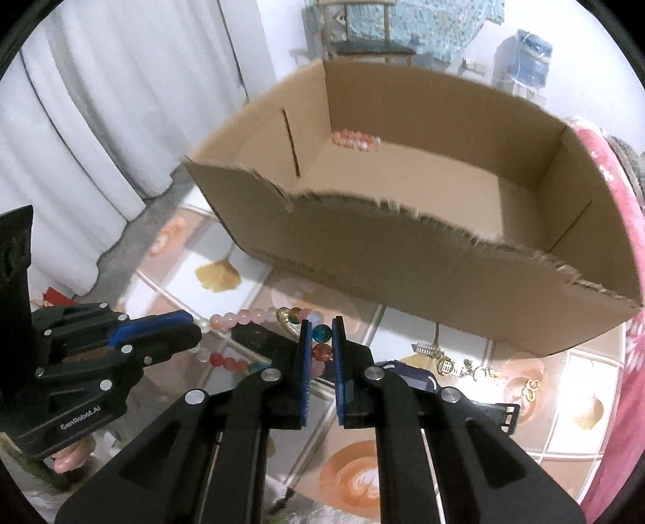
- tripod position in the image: not found
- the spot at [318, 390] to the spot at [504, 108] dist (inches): 12.8
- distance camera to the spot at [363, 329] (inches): 7.0
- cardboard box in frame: YES
